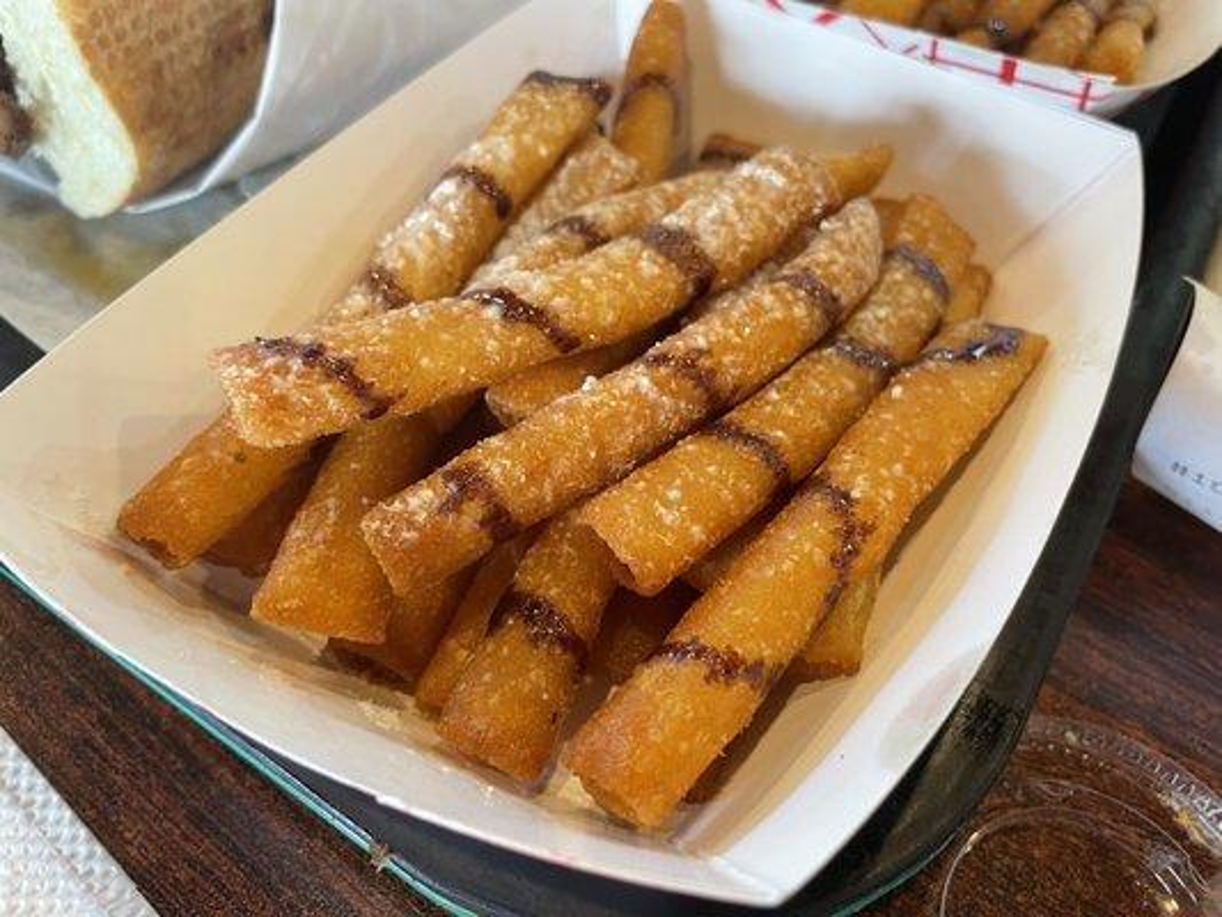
In camera coordinates, the funnel cake fries seen at (535,308) has a depth of 27 cm.
Lengthwise, the funnel cake fries seen at (535,308) comes in at around 11 cm.
